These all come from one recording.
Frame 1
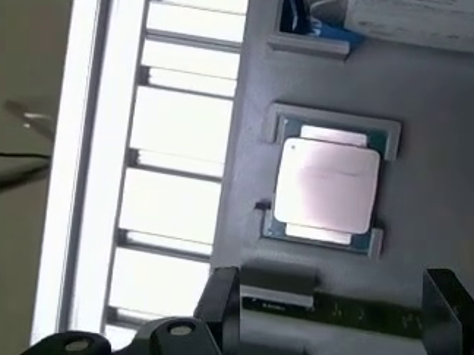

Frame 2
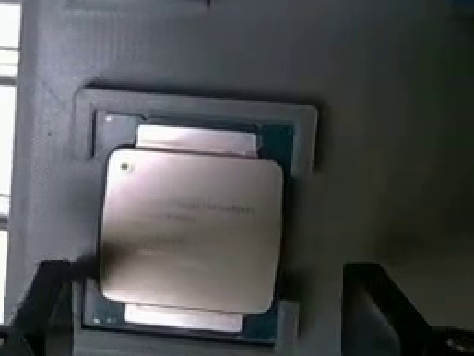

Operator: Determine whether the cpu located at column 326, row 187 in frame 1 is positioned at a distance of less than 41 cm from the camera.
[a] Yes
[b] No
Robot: a
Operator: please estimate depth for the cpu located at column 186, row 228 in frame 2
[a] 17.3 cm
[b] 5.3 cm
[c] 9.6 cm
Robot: a
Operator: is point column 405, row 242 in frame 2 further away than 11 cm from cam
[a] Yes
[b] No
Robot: a
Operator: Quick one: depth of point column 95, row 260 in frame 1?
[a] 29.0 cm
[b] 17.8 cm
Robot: a
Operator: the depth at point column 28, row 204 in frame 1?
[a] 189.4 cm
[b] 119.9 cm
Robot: b
